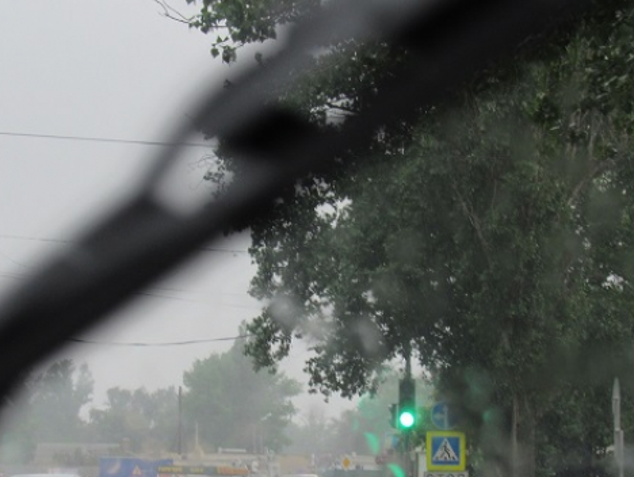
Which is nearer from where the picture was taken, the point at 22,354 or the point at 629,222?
the point at 22,354

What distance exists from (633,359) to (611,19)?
21.7 meters

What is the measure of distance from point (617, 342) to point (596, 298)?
3.61ft

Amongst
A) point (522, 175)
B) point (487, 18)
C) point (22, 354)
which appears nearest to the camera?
point (487, 18)

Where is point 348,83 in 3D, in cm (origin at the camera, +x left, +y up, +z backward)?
(-30, 146, -1430)

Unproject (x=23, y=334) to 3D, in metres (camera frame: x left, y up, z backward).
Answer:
(3.27, -1.06, -16.66)

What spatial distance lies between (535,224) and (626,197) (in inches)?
99.7

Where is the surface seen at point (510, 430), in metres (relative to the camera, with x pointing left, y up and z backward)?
(-4.32, -4.29, -33.56)

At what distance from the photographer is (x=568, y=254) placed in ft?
104

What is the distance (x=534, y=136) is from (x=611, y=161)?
392 cm

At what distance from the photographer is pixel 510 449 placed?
3314 centimetres

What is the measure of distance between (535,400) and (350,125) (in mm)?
16665

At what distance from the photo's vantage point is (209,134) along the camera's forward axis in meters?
18.9

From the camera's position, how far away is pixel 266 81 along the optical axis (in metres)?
17.2

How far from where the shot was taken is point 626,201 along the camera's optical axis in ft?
104

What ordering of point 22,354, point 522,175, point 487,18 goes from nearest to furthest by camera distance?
point 487,18 < point 22,354 < point 522,175

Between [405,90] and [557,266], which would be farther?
[557,266]

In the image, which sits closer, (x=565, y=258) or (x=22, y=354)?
(x=22, y=354)

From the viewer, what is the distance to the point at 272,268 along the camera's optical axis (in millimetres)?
32964

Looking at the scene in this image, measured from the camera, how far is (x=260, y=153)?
19.1 metres

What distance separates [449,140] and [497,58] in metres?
15.8

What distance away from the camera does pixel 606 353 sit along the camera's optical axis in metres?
32.1

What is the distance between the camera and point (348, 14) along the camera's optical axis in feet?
47.3
